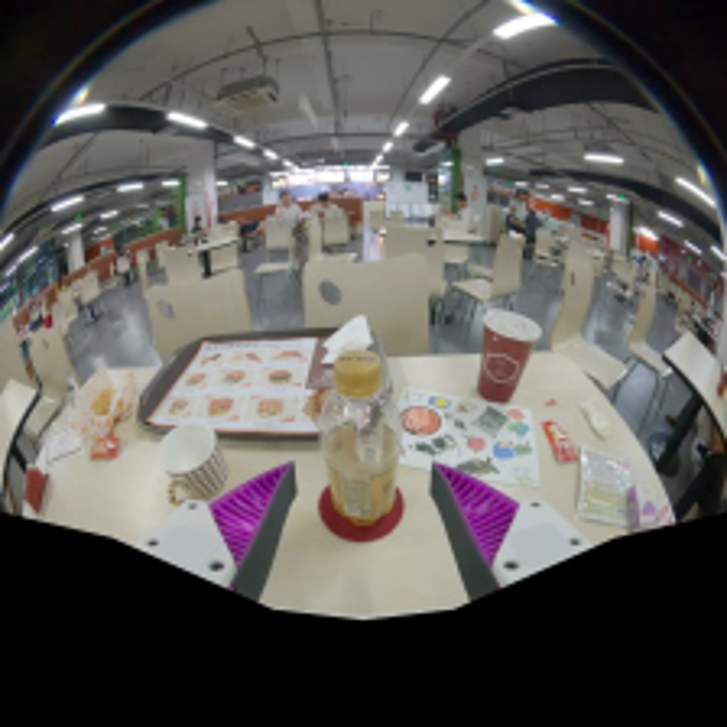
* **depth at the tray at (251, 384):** 44.4cm
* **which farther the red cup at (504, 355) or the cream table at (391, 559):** The red cup
